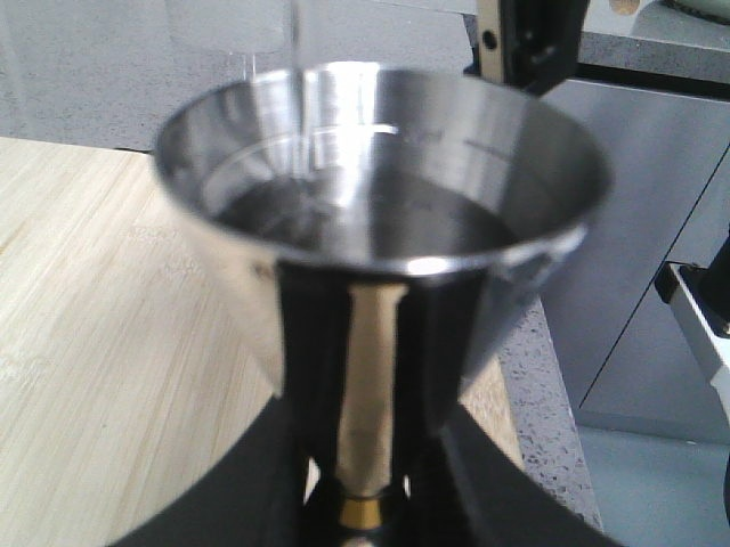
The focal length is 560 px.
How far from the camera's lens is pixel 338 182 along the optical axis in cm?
10.1

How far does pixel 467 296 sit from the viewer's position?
55 millimetres

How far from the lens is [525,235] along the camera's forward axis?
0.299 feet

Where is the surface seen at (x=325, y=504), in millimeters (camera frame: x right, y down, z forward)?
(-7, 41, 92)

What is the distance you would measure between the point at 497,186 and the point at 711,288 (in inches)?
16.53

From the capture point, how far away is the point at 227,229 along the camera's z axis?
85 mm

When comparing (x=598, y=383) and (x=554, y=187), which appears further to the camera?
(x=598, y=383)

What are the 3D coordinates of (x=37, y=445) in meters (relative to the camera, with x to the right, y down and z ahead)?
(-0.099, 0.059, 0.171)

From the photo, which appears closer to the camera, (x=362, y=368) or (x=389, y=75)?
(x=362, y=368)

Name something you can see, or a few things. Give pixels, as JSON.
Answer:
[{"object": "thin gold band", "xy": [363, 509]}]

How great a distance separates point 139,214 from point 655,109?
69.5cm

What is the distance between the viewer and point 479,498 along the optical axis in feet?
0.222

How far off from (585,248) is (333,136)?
0.861 meters

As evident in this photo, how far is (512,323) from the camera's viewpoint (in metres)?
0.067

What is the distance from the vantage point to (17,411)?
17.8 cm

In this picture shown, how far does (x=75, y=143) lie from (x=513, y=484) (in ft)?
1.149

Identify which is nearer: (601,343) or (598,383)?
(601,343)

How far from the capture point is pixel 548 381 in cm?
23.9
